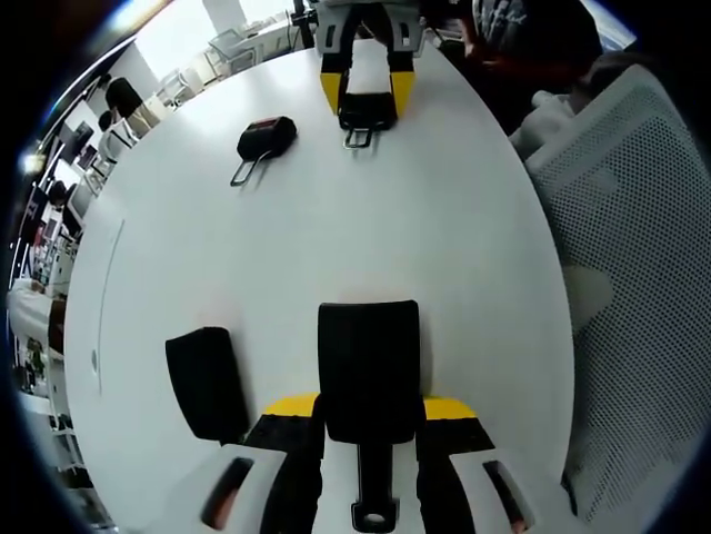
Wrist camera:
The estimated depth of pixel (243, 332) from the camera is one hundred forty-four millimetres.
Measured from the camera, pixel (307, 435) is sixty-six millimetres away.
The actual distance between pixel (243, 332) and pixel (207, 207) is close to one hundred thirty-seven millimetres.
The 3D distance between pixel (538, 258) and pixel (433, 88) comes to two hundred thirty-nine millimetres.
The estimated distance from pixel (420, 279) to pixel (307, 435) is one hundred seven millimetres.
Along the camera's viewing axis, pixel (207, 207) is one hundred eighty-five millimetres out.
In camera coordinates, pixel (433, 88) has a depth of two hundred ten millimetres.
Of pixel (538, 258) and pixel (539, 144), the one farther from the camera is pixel (539, 144).
